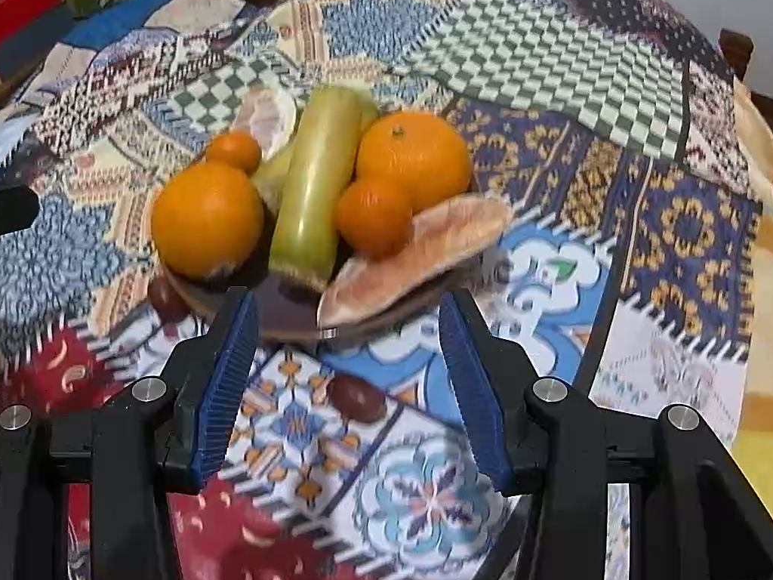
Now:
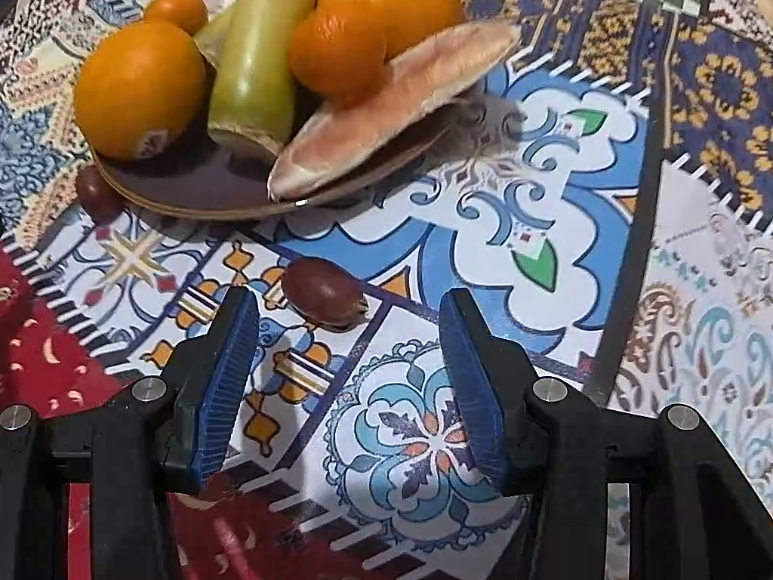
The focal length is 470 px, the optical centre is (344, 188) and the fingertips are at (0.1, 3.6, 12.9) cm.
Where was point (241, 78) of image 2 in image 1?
[297, 231]
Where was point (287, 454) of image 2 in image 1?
[326, 508]
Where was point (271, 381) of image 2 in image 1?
[315, 457]
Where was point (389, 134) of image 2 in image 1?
[410, 286]
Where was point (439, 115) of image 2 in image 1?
[447, 268]
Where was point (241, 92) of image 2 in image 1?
[297, 242]
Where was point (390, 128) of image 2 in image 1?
[410, 282]
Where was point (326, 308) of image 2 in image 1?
[358, 410]
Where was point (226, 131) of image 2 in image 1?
[285, 272]
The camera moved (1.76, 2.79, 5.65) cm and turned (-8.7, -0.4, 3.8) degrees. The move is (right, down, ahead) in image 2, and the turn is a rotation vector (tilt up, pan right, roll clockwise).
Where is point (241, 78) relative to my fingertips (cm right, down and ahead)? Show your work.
Same point in image 1: (297, 231)
Lens distortion: small
With the camera's turn undone = (297, 231) rotated by (8.7, 0.4, -3.8) degrees = (301, 162)
Shift in y = 162 - 78 = 84 px
Pixels from centre = 162 - 188 = -26 px
Depth = (focal length × move down - pixels from centre × move ahead) / shift = (470 × 2.79 - (-26) × 5.65) / 84 = (1311.3 - (-146.9)) / 84 = 1458.2 / 84 = 17.4 cm
Right of the camera ≈ -4.0 cm
Down from the camera ≈ -4.2 cm
From the fingertips = (right, down, depth) - fingertips = (-4.0, -4.2, 17.4) - (0.1, 3.6, 12.9) = (-4.1, -7.8, 4.5) cm
Would closing now pinch that exact spot? no
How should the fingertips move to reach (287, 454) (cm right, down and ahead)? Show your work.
Same point in image 1: (326, 508)
Lens distortion: too large to triangulate
Depth ≈ 11.6 cm
Right of the camera ≈ -1.6 cm
Down from the camera ≈ 7.5 cm
From the fingertips = (right, down, depth) - fingertips = (-1.6, 7.5, 11.6) - (0.1, 3.6, 12.9) = (-1.7, 3.9, -1.3) cm
Would closing now pinch that exact spot? no
